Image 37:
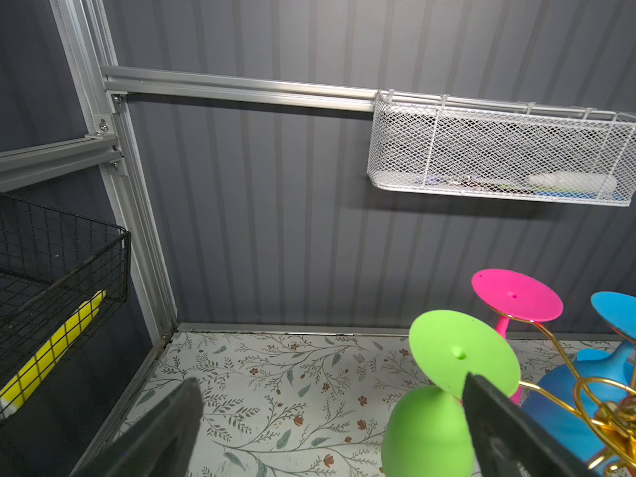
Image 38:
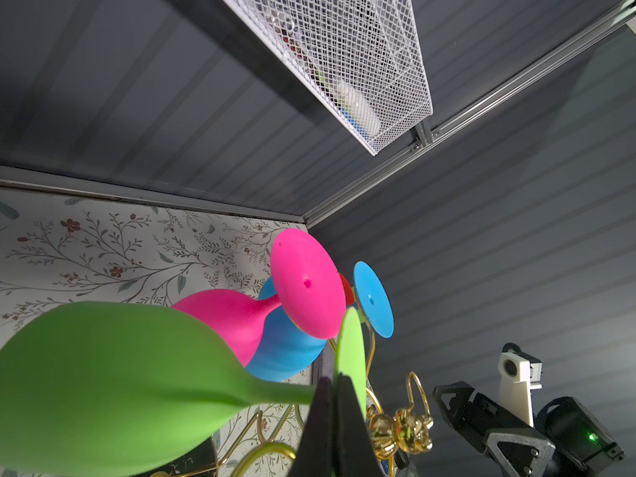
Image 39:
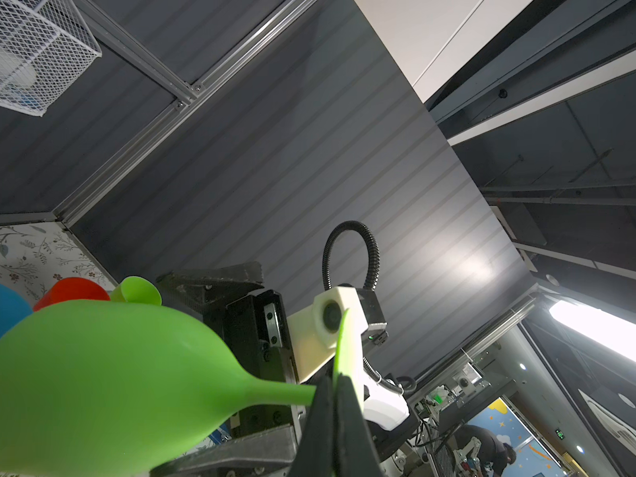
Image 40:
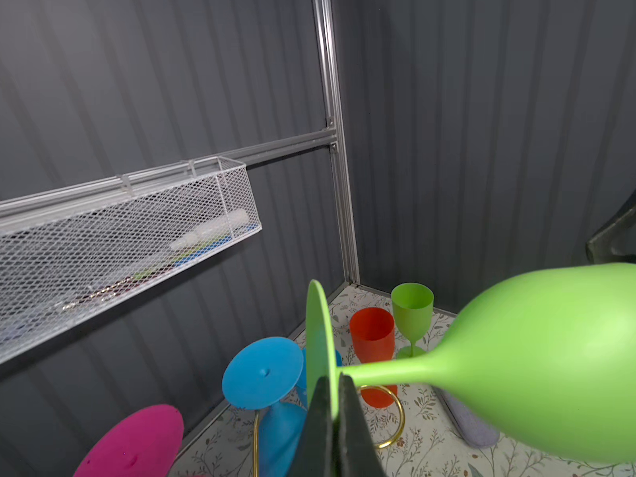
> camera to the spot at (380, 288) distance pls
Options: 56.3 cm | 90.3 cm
90.3 cm
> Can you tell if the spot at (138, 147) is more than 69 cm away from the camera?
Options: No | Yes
No
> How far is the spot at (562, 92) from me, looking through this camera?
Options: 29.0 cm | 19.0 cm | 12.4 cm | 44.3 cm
44.3 cm
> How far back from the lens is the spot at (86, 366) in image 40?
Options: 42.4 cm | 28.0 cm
42.4 cm
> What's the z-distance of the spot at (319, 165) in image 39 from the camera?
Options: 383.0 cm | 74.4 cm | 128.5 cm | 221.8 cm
74.4 cm
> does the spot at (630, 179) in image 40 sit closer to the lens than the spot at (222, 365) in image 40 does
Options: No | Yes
Yes
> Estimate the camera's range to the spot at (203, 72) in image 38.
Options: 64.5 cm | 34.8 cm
34.8 cm
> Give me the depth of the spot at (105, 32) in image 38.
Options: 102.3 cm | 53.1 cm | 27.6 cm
27.6 cm
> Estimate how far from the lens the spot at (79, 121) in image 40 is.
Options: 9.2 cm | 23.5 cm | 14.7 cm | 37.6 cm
37.6 cm
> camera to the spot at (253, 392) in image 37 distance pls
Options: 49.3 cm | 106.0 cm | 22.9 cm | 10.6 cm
49.3 cm
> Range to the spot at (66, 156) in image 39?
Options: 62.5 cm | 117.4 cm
62.5 cm
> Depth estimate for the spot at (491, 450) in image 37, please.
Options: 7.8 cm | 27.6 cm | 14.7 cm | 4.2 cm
7.8 cm
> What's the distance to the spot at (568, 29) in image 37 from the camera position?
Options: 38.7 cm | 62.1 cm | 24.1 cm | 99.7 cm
38.7 cm
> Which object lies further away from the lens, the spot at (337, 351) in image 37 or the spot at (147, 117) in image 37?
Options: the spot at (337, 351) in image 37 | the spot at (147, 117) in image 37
the spot at (337, 351) in image 37
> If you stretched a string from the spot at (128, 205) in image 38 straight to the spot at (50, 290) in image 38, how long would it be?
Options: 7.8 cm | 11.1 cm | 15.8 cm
15.8 cm
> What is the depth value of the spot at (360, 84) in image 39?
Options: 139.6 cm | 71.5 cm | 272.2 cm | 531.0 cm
71.5 cm
